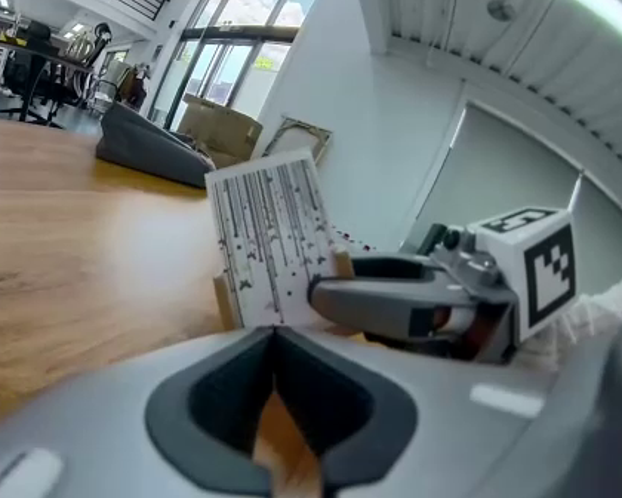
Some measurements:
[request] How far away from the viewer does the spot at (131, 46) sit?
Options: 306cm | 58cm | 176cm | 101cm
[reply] 306cm
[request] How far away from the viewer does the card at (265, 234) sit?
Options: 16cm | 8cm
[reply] 16cm
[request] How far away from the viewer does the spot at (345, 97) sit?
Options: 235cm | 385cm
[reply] 235cm
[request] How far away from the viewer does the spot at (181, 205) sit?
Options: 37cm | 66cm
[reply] 37cm
